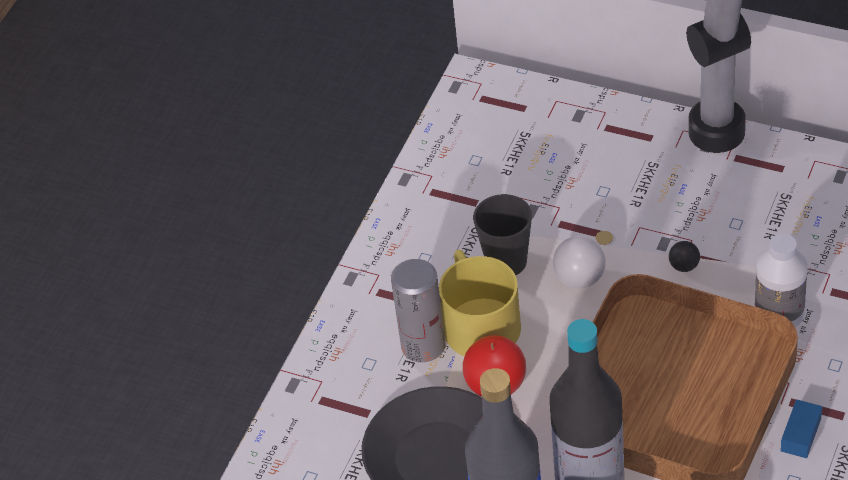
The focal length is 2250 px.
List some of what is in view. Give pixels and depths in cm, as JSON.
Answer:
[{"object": "bottle", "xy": [782, 279], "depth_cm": 255.6}]

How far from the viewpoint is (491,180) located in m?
2.817

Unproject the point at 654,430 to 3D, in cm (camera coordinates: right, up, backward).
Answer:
(26.1, -21.6, -254.2)

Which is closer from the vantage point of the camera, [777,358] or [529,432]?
[529,432]

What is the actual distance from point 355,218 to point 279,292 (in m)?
0.191

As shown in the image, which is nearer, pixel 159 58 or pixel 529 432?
pixel 529 432

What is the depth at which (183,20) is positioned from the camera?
4037 mm

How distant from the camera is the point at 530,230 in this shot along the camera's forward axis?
2.674 m

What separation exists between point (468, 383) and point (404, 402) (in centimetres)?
7.7

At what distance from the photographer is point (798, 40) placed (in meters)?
2.757

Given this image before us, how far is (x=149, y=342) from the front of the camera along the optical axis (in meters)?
3.557

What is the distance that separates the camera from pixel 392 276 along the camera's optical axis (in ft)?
8.383

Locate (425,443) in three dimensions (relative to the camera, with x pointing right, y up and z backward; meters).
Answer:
(0.002, -0.232, -2.556)

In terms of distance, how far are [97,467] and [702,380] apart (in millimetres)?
1173

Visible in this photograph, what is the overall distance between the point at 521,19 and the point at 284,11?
3.862ft

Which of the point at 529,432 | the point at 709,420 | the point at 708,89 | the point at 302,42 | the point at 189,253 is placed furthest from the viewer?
the point at 302,42

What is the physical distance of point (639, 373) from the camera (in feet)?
8.519

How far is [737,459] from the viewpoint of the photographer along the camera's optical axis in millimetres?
2507
